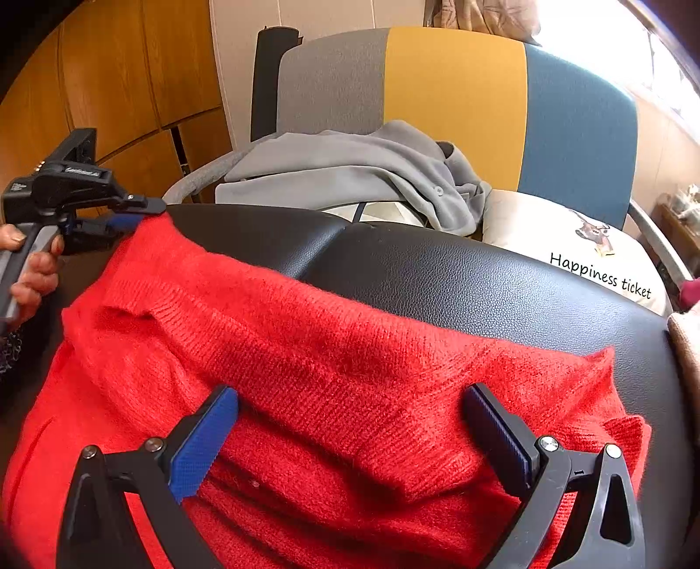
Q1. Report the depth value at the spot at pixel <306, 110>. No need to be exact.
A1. Approximately 66 cm.

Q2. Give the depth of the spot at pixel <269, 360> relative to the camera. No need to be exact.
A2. 11 cm, roughly.

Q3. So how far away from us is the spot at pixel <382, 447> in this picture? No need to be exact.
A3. I'd say 9 cm.

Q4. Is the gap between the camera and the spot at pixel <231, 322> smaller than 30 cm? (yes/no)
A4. yes

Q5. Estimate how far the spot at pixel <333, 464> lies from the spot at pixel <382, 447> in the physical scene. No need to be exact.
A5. Best guess: 2 cm.

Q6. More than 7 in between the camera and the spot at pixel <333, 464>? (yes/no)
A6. no

